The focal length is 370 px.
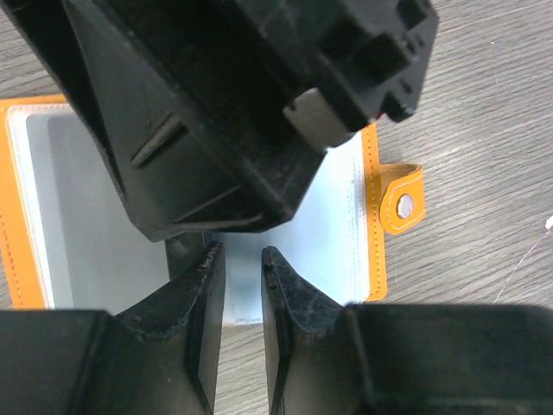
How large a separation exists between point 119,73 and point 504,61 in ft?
0.599

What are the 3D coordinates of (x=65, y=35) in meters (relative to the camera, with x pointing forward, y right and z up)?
(0.073, -0.043, 0.035)

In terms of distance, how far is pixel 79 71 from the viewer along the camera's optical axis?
3.09 inches

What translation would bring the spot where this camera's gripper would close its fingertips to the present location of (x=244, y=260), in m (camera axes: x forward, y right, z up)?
(0.013, 0.001, -0.004)

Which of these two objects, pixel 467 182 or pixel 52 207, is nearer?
pixel 52 207

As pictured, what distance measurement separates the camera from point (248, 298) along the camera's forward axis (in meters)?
0.164

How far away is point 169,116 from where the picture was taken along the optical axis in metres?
0.078

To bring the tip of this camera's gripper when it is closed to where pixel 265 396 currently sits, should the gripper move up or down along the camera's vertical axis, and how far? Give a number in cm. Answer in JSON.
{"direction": "down", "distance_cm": 7.0}

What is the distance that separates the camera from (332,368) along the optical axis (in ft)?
0.139

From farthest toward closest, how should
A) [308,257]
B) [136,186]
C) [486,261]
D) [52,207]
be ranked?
[486,261], [308,257], [52,207], [136,186]

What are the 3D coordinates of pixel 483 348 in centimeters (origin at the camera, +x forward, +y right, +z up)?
(3.3, 1.8, -1.2)

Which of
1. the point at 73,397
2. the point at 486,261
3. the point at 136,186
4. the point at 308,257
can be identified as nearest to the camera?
the point at 73,397

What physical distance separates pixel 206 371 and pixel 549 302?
20.2 cm

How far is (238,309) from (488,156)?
14.1cm

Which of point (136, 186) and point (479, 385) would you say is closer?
point (479, 385)

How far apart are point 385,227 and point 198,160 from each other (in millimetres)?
102

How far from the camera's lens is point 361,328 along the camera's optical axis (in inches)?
1.33

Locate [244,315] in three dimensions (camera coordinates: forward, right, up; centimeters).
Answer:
(16.5, -1.4, -4.8)

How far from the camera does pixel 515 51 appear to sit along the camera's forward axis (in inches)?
7.33

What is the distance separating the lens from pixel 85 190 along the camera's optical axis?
0.138 m

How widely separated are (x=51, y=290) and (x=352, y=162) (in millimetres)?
136

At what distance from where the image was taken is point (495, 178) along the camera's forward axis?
0.191m

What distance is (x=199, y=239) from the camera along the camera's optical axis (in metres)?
0.149

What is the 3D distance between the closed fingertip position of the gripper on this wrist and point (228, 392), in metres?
0.069

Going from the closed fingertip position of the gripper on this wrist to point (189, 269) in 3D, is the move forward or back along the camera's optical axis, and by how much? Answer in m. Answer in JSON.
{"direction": "back", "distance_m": 0.036}

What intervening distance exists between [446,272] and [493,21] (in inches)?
4.75

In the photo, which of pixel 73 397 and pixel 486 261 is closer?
pixel 73 397
